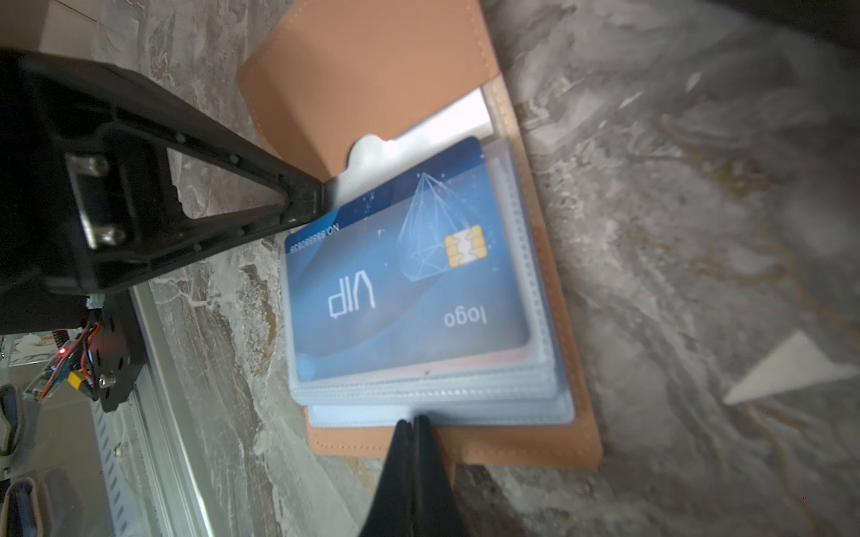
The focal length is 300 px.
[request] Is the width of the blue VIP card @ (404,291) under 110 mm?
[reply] yes
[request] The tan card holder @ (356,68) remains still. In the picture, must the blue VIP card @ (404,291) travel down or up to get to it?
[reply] up
